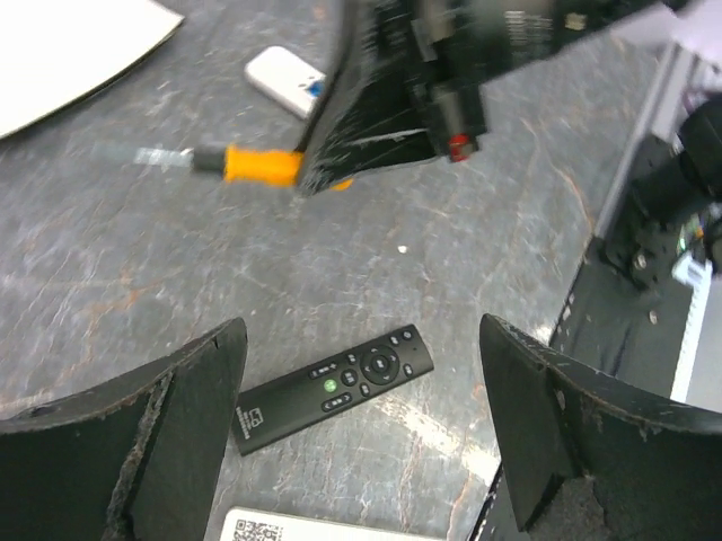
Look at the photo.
**With pixel x growing to the right, is the remote control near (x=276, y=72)'s x-coordinate smaller or larger than the gripper's in the camera image?**
smaller

**A graduated filter darkens the photo progressively toward its bottom edge. Which of the remote control or the black remote gets darkened more?**
the black remote

